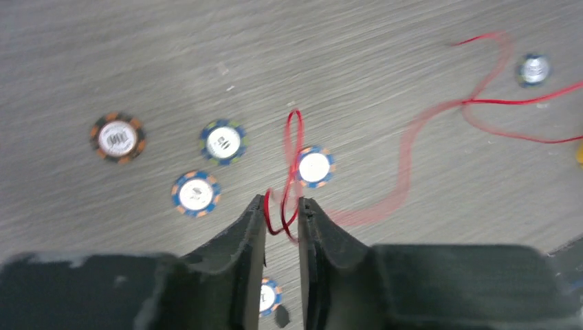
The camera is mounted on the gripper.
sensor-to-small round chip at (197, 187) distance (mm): 262
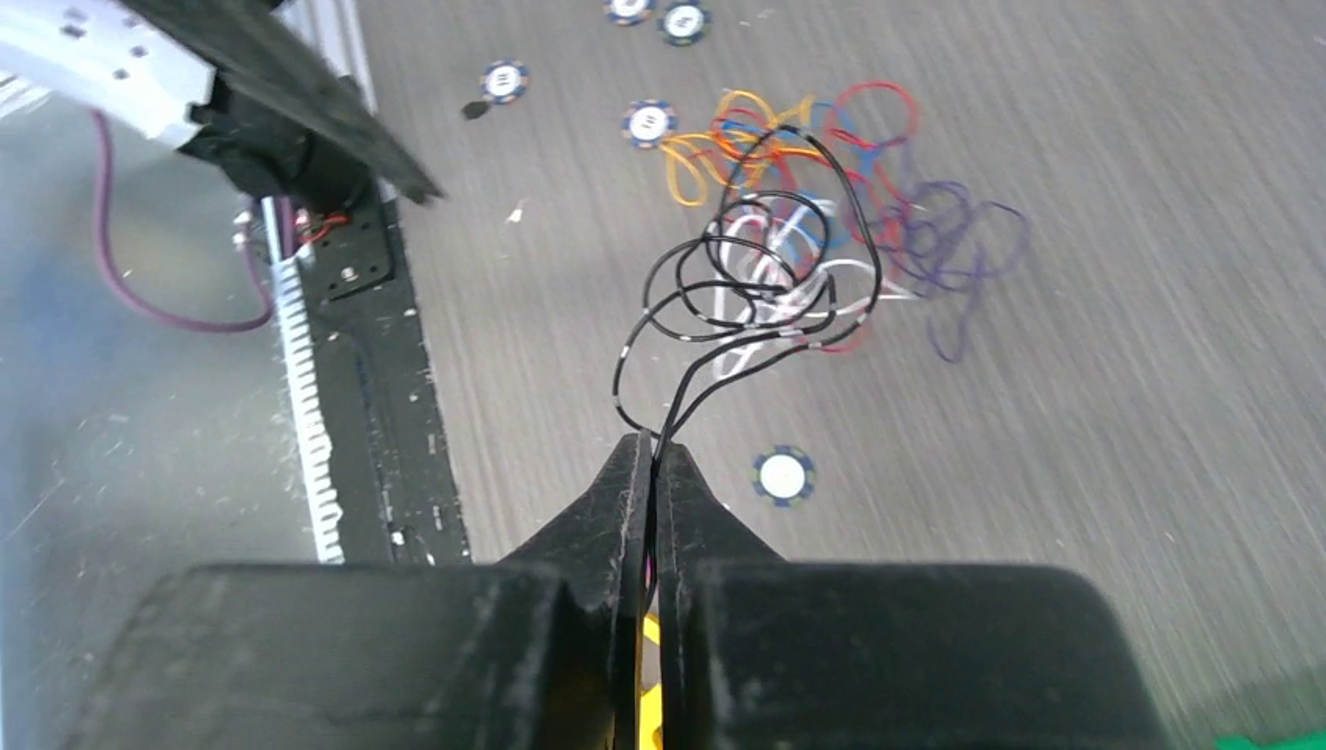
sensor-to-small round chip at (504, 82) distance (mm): 558
